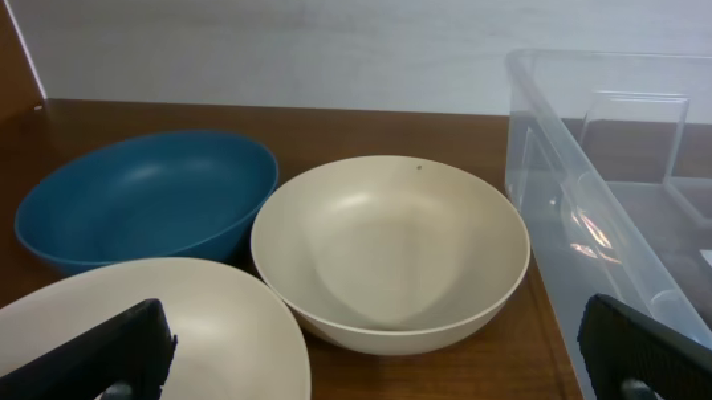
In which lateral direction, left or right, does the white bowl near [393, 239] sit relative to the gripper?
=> right
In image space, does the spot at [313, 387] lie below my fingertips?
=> yes
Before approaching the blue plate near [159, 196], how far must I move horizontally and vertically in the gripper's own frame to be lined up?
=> 22.0 cm to the left; 14.0 cm down
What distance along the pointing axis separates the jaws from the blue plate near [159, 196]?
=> about 29.9 cm
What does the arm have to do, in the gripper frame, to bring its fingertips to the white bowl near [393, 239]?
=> 1.1 cm to the right; 14.7 cm down; 23.9 cm forward
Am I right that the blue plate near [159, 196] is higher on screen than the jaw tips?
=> yes
